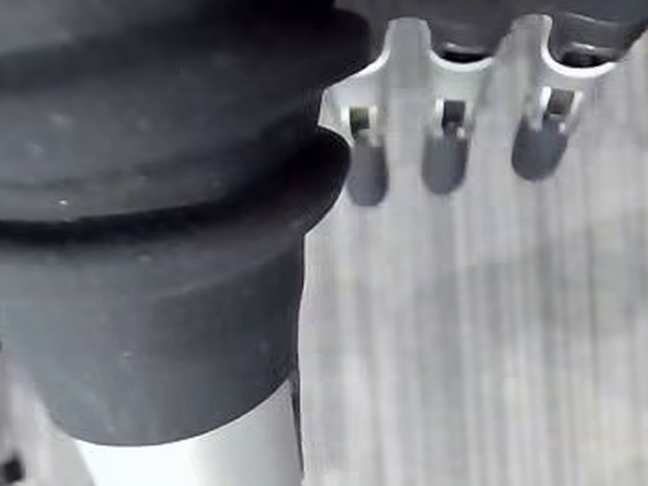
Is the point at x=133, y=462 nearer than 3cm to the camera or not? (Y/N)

N

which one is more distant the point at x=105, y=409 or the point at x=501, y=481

point at x=501, y=481

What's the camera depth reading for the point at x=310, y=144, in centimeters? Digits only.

6.4

